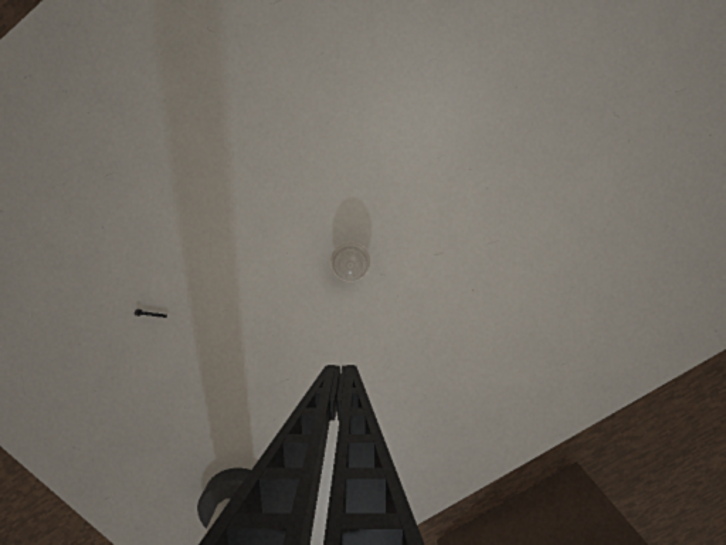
<question>Which of these two is further from the camera: the bolt seen at column 151, row 314, the surface at column 627, row 442?</question>
<answer>I think the surface at column 627, row 442.</answer>
<question>Which of these two is further from the camera: the surface at column 679, row 311, the surface at column 692, row 395?</question>
<answer>I think the surface at column 692, row 395.</answer>
<question>For this image, determine the depth of the surface at column 600, row 182. Report lengths in centimetres.</question>
<answer>I'd say 30.9cm.</answer>
